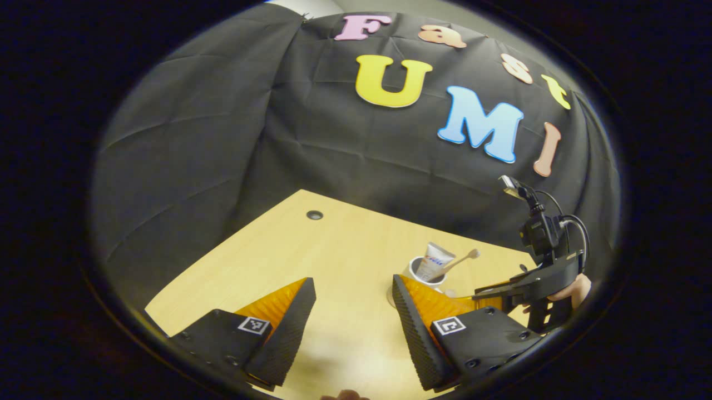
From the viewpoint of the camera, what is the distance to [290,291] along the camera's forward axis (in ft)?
0.365

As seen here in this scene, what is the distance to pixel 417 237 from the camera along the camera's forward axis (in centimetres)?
63.8

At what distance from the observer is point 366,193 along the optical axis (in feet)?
2.884

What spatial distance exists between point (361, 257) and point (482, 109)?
0.964m

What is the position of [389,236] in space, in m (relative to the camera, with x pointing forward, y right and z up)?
(0.603, 0.116, -0.139)

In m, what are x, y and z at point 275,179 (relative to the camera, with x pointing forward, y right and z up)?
(0.981, -0.491, 0.155)

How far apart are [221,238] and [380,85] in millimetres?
1322

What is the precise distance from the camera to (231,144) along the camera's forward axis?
0.730 meters

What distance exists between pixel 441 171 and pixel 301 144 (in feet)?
2.456

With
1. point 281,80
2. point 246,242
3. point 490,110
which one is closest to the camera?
point 246,242

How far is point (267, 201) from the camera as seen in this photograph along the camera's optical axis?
1.037 metres

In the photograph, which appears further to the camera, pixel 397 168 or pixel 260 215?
pixel 260 215

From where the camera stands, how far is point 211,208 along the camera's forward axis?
712 mm

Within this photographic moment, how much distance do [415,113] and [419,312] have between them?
2.915 ft

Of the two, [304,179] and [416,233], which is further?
[304,179]

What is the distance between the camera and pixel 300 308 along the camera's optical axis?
0.100m

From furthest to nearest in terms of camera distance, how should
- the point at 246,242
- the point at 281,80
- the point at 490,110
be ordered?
the point at 281,80, the point at 490,110, the point at 246,242

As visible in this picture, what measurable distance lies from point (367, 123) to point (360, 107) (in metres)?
0.109

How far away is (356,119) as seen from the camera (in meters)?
0.790

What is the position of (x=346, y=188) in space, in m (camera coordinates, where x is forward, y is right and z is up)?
(0.896, -0.051, 0.076)

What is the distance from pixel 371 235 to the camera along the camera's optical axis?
59.1 cm

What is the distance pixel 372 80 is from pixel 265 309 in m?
1.021

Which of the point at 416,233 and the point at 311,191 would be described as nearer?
the point at 416,233
